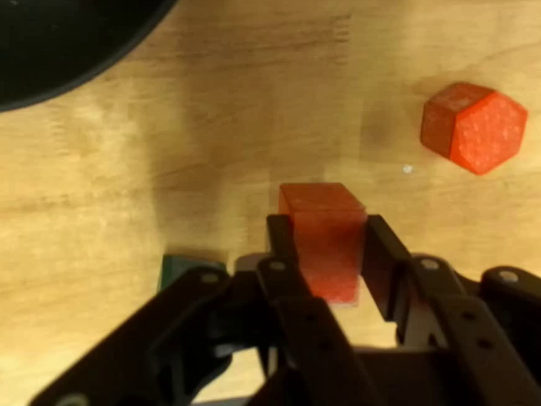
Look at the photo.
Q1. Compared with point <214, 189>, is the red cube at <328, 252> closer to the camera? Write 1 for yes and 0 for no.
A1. 1

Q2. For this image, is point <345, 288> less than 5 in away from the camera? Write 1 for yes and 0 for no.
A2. 0

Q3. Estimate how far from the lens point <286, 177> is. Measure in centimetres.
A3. Looks like 23.1 cm.

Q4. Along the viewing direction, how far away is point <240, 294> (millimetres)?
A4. Close to 121 mm.

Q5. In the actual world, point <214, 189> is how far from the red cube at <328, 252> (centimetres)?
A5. Best guess: 8.5 cm.

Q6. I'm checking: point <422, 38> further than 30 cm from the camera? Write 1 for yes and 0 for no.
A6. 0

